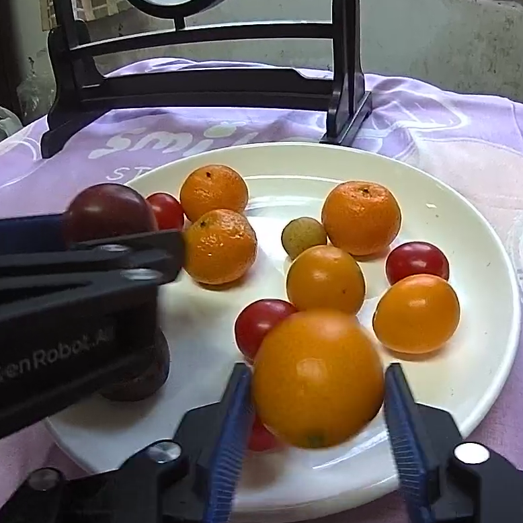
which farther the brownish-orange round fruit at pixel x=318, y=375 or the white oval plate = The white oval plate
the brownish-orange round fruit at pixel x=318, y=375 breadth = 3.3 centimetres
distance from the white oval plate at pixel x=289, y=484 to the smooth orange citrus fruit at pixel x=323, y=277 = 9.0 centimetres
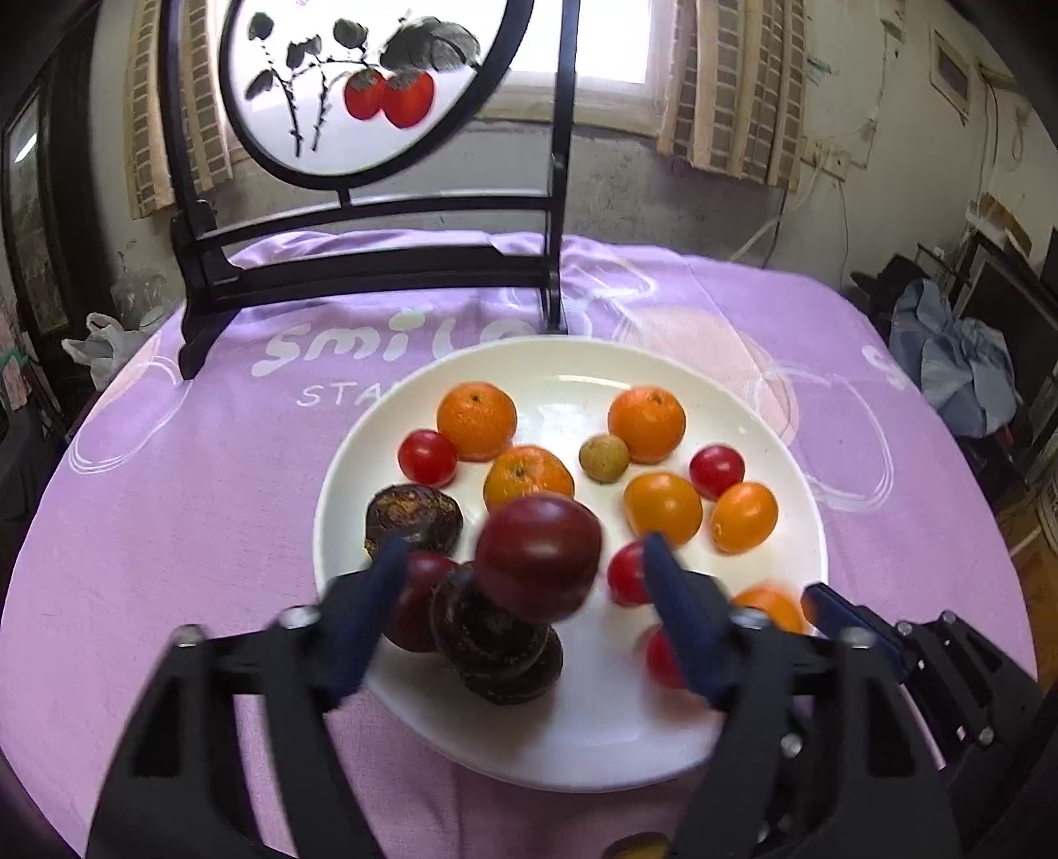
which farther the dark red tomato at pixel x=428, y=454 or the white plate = The dark red tomato
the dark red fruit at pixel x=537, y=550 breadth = 3.2 centimetres
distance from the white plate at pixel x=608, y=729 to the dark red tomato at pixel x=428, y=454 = 15.3 centimetres
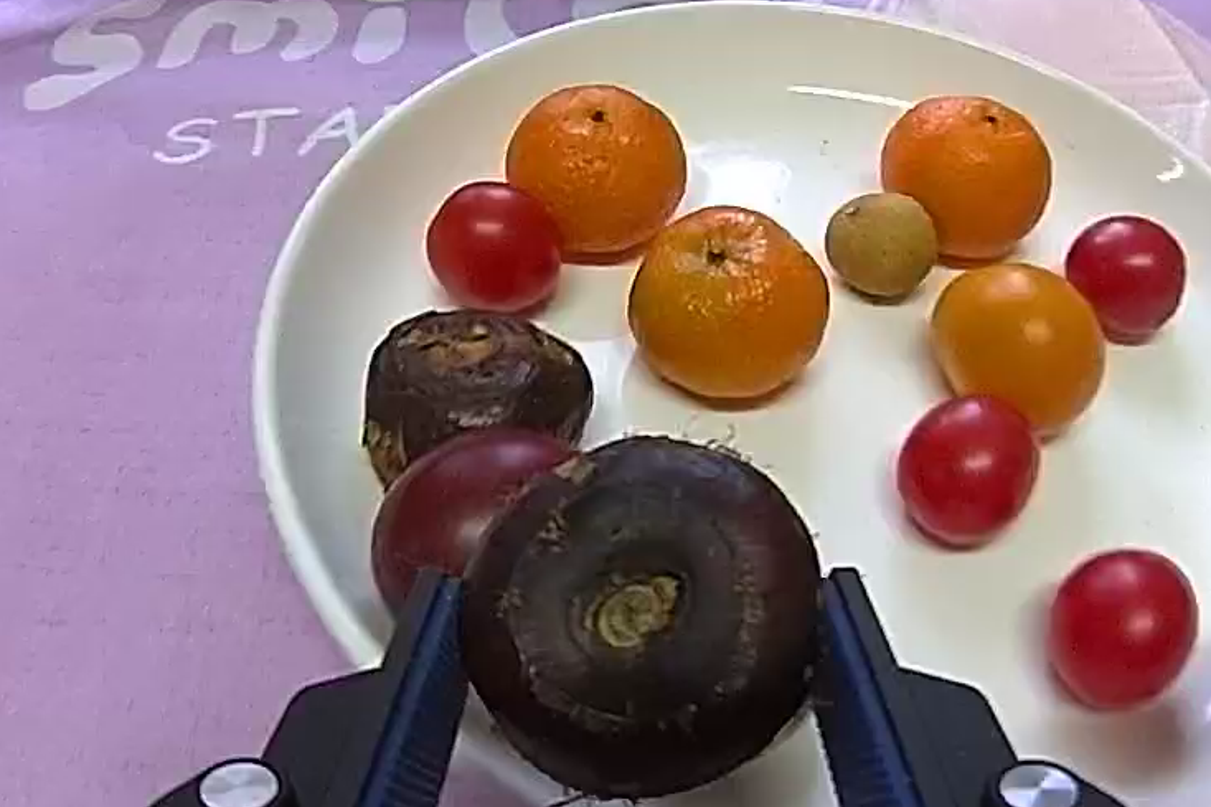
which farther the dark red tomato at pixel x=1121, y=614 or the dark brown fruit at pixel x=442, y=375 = The dark brown fruit
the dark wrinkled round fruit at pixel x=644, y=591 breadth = 3.9 centimetres
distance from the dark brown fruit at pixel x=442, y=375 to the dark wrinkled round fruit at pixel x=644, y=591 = 9.4 centimetres
